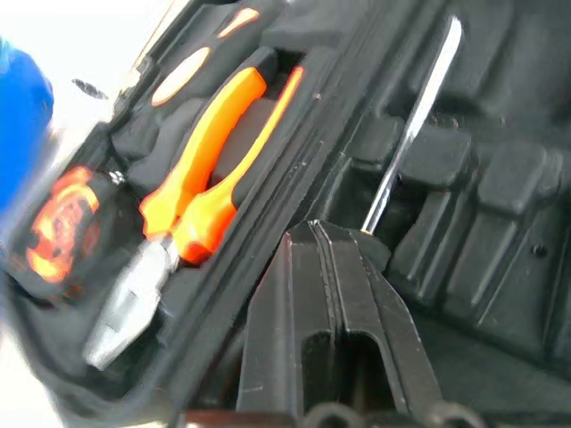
1. How far are the thin screwdriver at column 412, row 134 and pixel column 234, row 52 from each other?
Around 112 mm
2. Which is further off, the thin screwdriver at column 412, row 134 or pixel column 327, row 257?
The thin screwdriver at column 412, row 134
3. depth from camera for pixel column 524, row 88
Around 107 mm
4. Range to pixel column 366, row 363?
Around 58 mm
5. which one is more distant pixel column 222, row 316 or pixel column 144, row 178
Pixel column 144, row 178
6. So is pixel column 234, row 52 further from the camera than 400 mm, would you say? Write 1 for yes and 0 for no.
0
